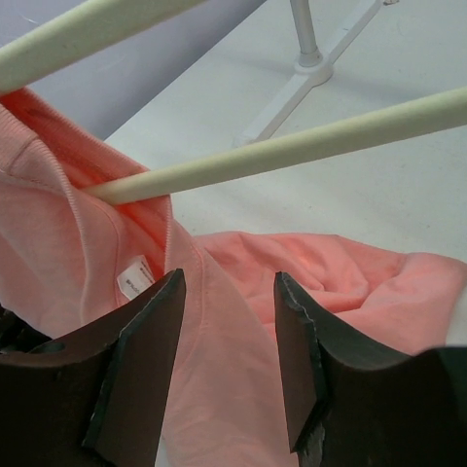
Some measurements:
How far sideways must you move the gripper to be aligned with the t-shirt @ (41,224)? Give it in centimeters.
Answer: left: 8.1
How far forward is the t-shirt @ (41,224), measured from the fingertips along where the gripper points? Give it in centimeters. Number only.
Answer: 2.5
